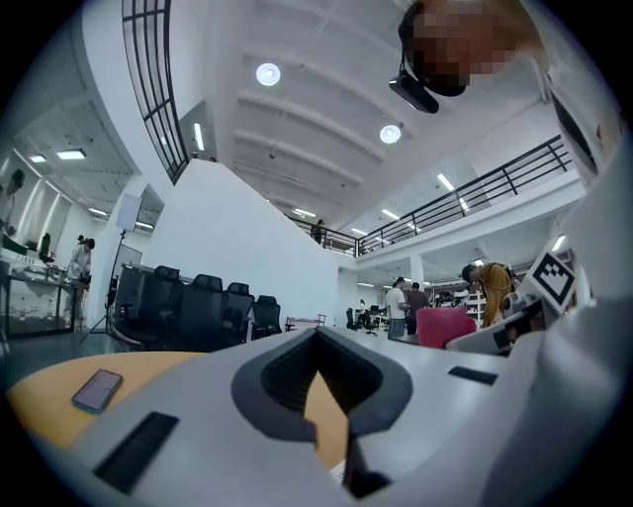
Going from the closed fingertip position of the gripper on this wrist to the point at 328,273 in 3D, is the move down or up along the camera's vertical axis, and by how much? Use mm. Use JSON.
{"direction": "down", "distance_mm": 442}

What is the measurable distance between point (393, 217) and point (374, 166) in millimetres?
2780

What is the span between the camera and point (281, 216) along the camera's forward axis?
3.317 metres

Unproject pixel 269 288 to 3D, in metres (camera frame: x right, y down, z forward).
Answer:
(-0.905, 0.699, 2.850)

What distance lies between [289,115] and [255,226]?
4153 millimetres

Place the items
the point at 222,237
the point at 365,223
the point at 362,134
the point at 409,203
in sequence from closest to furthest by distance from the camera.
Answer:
the point at 222,237
the point at 362,134
the point at 409,203
the point at 365,223

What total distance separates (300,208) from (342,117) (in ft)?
18.204

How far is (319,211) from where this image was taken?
896.1cm

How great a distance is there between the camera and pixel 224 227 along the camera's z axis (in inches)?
106.68

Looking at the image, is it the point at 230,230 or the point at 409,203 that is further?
the point at 409,203

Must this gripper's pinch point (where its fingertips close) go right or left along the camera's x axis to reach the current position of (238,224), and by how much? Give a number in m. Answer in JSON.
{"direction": "left", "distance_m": 1.574}

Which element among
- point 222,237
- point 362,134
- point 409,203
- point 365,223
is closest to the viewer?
point 222,237

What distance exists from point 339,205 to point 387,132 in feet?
17.724

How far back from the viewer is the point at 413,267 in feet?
11.397

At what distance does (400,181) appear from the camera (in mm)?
4816

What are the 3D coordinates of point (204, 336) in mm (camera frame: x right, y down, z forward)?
(-1288, 962, 1374)

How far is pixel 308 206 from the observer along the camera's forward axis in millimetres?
8620

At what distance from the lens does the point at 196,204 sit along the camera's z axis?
2544mm

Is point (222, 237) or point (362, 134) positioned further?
point (362, 134)

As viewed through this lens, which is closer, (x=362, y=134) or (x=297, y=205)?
(x=362, y=134)

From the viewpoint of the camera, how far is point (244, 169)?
6.127 meters

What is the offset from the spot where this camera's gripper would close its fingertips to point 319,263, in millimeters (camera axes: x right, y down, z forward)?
(99, 198, 3416)

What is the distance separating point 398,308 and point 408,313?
0.828 ft

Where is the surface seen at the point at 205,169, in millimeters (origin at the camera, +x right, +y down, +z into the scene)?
(-2554, -1939, 2754)

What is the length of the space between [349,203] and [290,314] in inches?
254.09

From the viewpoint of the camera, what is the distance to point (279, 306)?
9.038ft

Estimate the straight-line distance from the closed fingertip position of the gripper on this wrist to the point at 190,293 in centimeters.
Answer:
201.5
